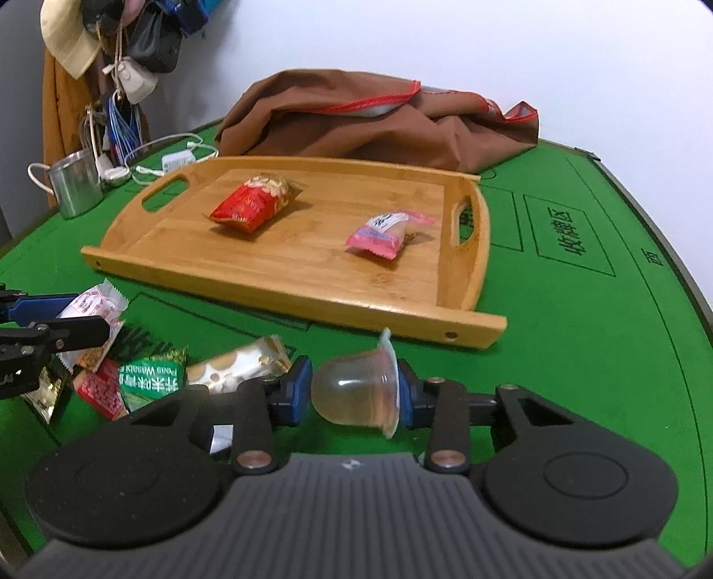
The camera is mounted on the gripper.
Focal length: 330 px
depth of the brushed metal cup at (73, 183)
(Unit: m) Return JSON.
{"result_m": 0.363}
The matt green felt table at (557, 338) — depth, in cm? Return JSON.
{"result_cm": 21.0}
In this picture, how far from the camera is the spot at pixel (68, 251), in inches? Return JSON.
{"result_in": 12.3}
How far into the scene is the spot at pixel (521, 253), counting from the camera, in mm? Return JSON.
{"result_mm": 293}
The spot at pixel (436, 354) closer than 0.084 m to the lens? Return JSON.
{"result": false}
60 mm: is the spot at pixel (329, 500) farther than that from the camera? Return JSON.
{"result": false}
